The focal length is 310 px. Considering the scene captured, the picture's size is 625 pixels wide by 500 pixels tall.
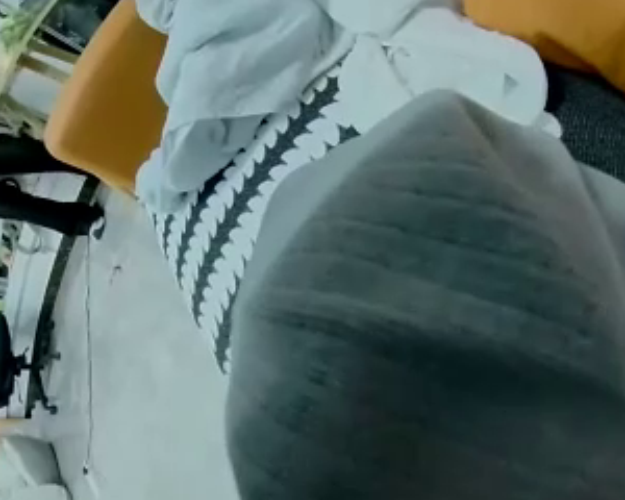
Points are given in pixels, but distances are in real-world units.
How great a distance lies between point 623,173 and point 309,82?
0.267m

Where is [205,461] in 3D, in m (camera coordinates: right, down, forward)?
(-0.286, 0.480, 0.657)

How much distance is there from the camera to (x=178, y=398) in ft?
2.695

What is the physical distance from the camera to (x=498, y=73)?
0.182 metres

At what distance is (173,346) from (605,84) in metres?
1.081

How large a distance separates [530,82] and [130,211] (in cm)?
183.8

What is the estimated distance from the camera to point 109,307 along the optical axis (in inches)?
53.20

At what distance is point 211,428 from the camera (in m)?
0.699

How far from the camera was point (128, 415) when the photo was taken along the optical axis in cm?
91.8

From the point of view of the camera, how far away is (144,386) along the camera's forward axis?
3.081ft

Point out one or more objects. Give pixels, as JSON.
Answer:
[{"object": "cloth", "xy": [448, 371]}]

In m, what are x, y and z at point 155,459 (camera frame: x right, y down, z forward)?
(-0.478, 0.543, 0.756)

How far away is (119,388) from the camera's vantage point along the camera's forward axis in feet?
3.339

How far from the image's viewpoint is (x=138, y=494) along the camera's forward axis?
28.69 inches
